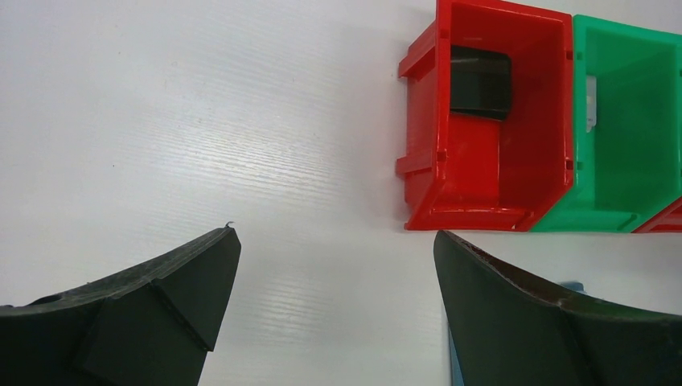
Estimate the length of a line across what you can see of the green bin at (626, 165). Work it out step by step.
Physical span ≈ 18.1 cm
Edge pixels: (603, 231), (642, 29)
Span in pixels = √((642 − 603)² + (231 − 29)²) = 206 px
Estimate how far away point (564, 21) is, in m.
0.275
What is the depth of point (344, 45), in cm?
30.8
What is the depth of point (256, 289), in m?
0.286
